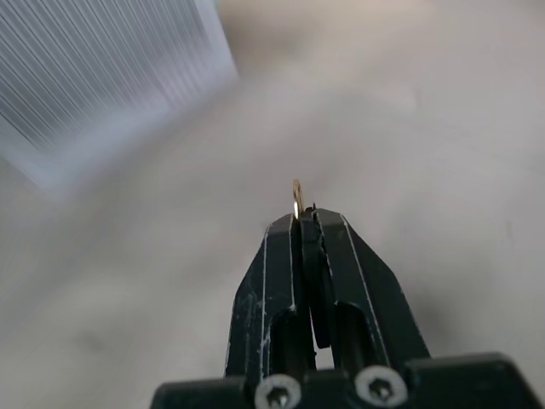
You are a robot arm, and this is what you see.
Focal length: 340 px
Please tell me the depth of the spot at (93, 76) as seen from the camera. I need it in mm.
198 millimetres

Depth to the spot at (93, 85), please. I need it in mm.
201 millimetres

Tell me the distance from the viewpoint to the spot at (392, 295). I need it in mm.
63 millimetres

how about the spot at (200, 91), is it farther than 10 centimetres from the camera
Yes

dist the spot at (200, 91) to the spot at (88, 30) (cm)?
7.8 centimetres

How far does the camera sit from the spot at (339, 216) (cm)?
8.2 centimetres

